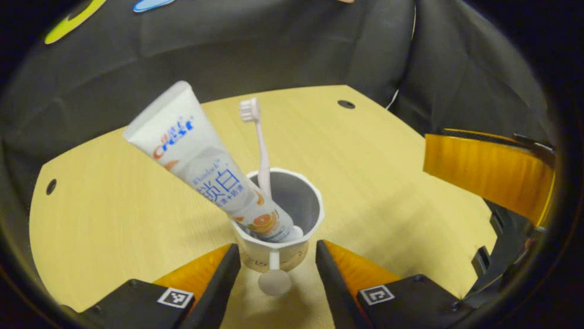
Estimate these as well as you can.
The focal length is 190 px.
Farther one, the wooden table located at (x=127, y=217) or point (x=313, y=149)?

Point (x=313, y=149).

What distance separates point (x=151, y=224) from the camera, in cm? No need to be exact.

21 cm.

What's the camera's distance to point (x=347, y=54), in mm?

461 mm.

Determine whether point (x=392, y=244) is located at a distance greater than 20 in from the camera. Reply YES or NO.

NO.

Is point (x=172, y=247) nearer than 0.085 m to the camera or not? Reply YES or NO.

NO.

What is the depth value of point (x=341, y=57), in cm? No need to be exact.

47 cm.

